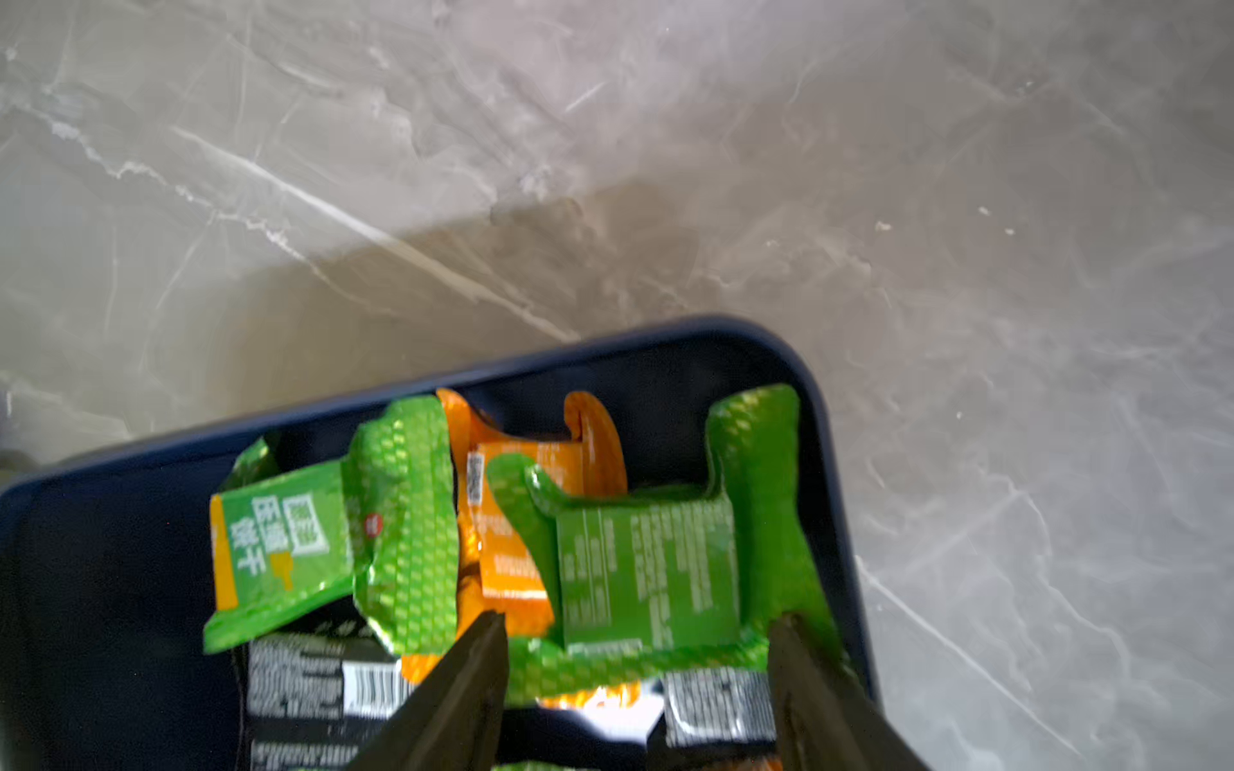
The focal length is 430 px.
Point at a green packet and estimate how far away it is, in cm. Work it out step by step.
Pixel: (319, 534)
Edge pixels: (211, 523), (456, 525)
Size in pixels = √((456 - 211)² + (525 - 523)²) = 245 px
Physical size ≈ 7.0 cm
Depth = focal length × physical size / size in pixels = 430 × 7.0 / 245 = 12.3 cm
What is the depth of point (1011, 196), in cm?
13.0
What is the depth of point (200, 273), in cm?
15.4
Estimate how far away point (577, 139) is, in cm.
14.1
